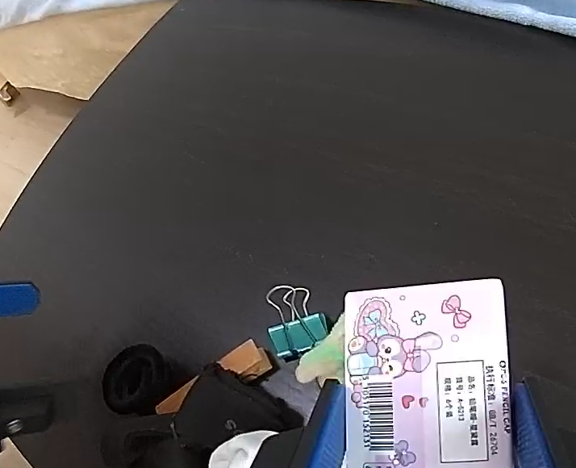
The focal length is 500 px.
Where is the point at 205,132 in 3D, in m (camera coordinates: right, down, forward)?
(-0.058, -0.067, 0.328)

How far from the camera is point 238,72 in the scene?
0.35 m

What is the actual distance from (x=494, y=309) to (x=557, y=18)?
24.2 cm

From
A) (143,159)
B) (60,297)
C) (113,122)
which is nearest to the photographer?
(60,297)

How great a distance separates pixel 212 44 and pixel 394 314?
324 mm

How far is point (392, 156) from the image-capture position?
0.26 m

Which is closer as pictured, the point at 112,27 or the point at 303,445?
the point at 303,445

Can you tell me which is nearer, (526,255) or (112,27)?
(526,255)

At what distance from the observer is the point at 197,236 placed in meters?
0.28

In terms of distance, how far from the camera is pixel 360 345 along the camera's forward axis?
13.2cm

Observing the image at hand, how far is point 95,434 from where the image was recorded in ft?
0.81

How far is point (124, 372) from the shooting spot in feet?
0.78

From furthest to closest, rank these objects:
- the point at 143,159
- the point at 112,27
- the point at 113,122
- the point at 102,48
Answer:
1. the point at 102,48
2. the point at 112,27
3. the point at 113,122
4. the point at 143,159

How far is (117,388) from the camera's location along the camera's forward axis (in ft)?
0.76

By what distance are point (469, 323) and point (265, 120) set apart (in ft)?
0.73

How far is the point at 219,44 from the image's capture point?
38.2cm

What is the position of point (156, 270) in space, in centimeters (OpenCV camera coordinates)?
(-7.7, 2.0, 28.2)

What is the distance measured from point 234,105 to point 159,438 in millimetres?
219

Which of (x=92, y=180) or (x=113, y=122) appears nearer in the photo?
(x=92, y=180)

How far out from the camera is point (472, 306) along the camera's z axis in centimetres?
12.1

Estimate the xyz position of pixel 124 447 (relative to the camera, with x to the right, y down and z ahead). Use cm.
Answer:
(-7.6, 8.8, 19.4)

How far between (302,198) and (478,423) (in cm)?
17.8

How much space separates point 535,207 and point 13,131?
4.966 ft
